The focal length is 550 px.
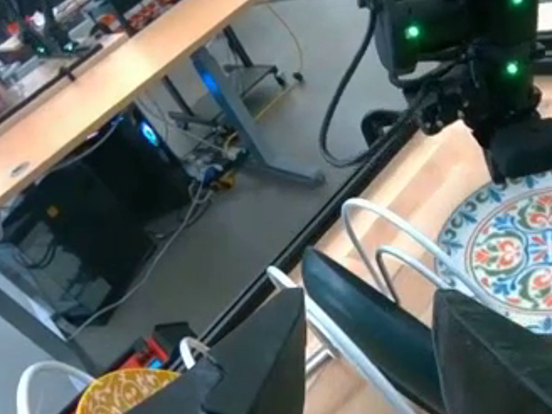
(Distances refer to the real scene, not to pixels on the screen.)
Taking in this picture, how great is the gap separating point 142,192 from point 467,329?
2678mm

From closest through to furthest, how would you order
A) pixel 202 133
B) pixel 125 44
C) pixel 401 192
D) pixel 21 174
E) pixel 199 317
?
pixel 401 192 → pixel 21 174 → pixel 199 317 → pixel 125 44 → pixel 202 133

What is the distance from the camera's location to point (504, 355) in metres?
0.072

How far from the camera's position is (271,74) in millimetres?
3303

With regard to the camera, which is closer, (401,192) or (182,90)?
(401,192)

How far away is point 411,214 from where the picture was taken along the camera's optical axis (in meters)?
0.591

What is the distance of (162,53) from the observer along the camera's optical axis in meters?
2.026

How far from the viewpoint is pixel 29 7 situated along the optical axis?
2.911 metres

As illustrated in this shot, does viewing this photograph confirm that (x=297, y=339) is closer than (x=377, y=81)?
Yes

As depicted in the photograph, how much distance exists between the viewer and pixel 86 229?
2336 millimetres

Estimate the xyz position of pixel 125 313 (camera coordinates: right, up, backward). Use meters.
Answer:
(-0.629, -0.452, -2.348)

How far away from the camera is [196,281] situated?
2.256 meters

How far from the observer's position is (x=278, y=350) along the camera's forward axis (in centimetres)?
7.5

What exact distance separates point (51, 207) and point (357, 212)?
6.106 ft

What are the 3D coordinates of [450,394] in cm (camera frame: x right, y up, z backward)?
(2.9, -3.2, -8.9)

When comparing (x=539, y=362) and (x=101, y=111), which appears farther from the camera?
(x=101, y=111)

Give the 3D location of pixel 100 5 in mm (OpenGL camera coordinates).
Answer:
(-883, 1016, -2843)

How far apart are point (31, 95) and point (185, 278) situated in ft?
3.317

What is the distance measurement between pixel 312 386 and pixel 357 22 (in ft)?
10.803

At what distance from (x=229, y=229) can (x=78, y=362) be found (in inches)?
31.74

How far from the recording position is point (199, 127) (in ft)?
10.758

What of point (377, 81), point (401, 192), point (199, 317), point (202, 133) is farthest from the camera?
point (202, 133)

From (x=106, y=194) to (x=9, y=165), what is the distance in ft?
1.923
